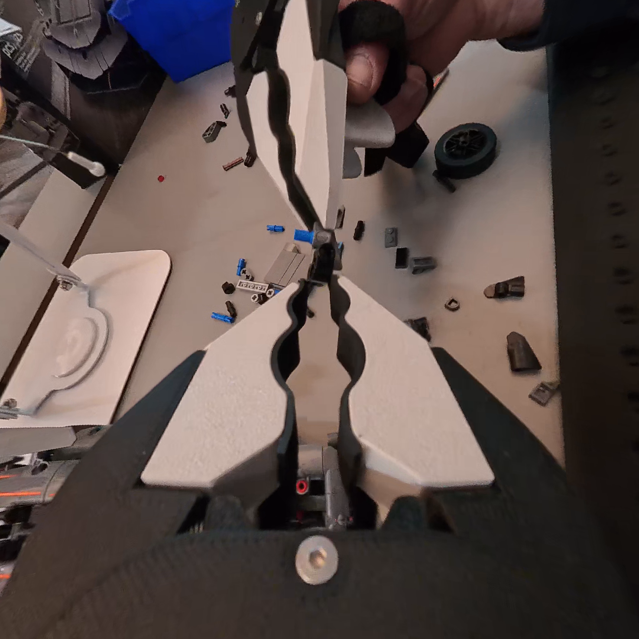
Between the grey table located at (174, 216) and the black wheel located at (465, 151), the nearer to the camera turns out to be the black wheel.
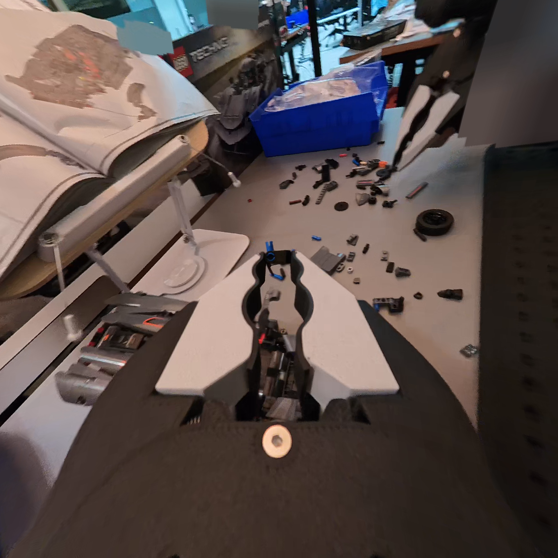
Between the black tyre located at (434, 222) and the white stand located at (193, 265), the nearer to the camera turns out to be the black tyre.
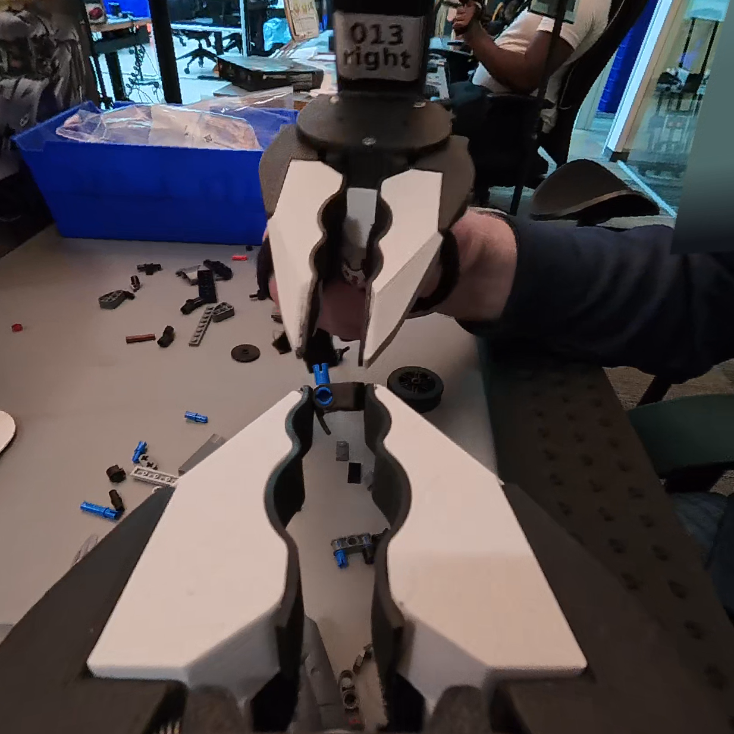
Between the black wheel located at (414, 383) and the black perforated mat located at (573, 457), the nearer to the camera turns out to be the black perforated mat.
